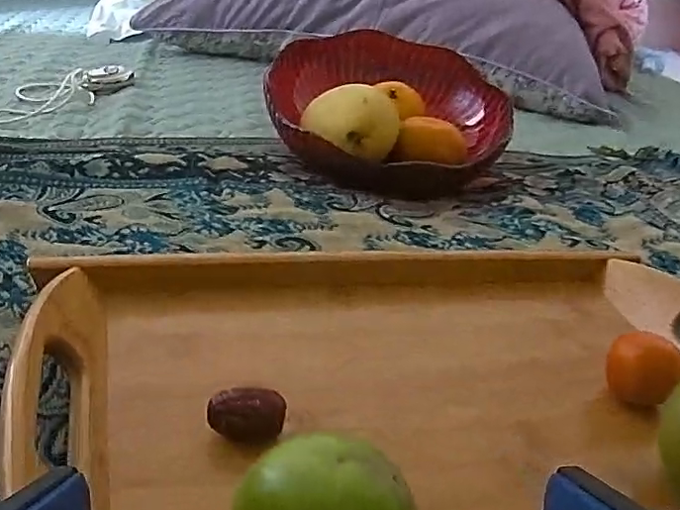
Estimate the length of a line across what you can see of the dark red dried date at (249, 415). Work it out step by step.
Actual span ≈ 3.1 cm
Edges: (207, 415), (285, 415)
Span in pixels = 285 - 207 = 78 px
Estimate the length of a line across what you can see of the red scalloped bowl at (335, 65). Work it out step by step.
Actual span ≈ 21.3 cm
Edges: (264, 82), (506, 145)
Span in pixels = √((506 - 264)² + (145 - 82)²) = 250 px
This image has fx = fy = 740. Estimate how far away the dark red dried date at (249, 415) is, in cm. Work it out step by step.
Distance from the camera = focal length × actual span / span in pixels = 740 × 3.1 / 78 = 29.4 cm
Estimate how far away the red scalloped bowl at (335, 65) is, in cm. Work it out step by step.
Distance from the camera = focal length × actual span / span in pixels = 740 × 21.3 / 250 = 63.0 cm
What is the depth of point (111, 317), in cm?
36.2
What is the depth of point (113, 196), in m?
0.508
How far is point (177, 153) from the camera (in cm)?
57.6
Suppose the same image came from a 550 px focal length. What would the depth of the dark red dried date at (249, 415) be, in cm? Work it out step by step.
Distance from the camera = focal length × actual span / span in pixels = 550 × 3.1 / 78 = 21.9 cm
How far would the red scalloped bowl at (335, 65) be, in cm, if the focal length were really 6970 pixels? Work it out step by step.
Distance from the camera = focal length × actual span / span in pixels = 6970 × 21.3 / 250 = 593.8 cm
